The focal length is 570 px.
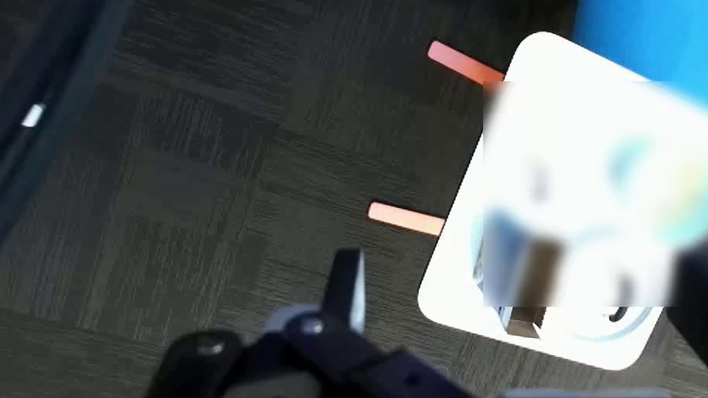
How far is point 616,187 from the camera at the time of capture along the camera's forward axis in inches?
29.73

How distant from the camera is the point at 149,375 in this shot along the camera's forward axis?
145.2 cm

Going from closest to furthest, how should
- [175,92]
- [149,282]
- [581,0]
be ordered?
[581,0]
[175,92]
[149,282]

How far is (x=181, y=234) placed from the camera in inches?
54.03

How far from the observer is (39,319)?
140.5 centimetres

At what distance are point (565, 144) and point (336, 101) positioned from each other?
26.69 inches

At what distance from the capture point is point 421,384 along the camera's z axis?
89 mm

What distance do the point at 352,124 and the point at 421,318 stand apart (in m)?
0.53

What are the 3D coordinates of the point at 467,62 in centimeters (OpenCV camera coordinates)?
(26.5, -31.8, 130.6)

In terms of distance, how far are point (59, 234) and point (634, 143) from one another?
122.8cm

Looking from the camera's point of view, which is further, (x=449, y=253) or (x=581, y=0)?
(x=581, y=0)

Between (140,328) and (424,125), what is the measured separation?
84.1cm

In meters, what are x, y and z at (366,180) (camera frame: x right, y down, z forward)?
(0.032, -0.045, 1.362)

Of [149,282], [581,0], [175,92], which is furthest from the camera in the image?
[149,282]

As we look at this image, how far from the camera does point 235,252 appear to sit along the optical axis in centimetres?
138.8

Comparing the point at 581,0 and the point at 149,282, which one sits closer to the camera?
the point at 581,0

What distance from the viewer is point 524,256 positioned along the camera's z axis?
62.1cm

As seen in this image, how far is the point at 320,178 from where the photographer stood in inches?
53.45

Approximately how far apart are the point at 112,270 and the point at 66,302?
0.13 metres

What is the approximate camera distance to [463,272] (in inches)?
30.42

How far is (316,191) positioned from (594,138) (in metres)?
0.75

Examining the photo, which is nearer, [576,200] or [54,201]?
[576,200]

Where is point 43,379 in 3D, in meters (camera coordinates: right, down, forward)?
(-0.743, 0.435, 1.441)
